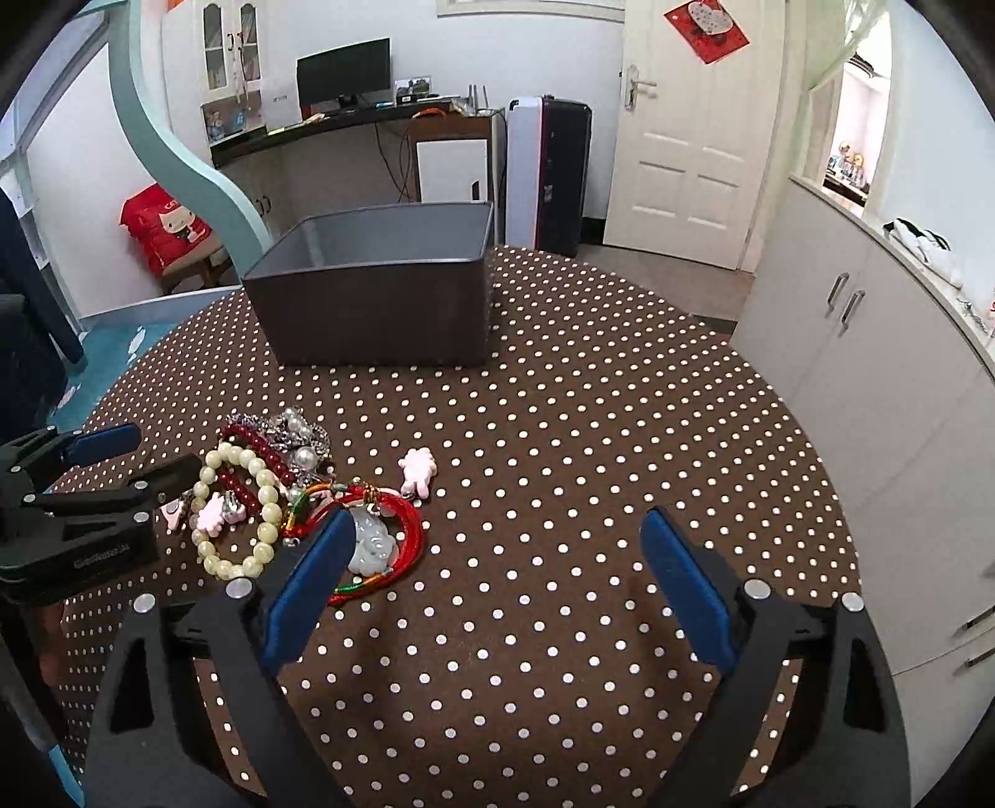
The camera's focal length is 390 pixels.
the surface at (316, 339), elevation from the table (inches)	0.9
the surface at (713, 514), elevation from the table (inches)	0.0
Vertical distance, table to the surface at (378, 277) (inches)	2.4
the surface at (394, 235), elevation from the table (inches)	1.8
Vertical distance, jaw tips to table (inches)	1.3
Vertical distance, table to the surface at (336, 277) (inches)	2.5
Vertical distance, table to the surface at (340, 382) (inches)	0.0
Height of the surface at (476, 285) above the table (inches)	2.2
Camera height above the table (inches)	6.0
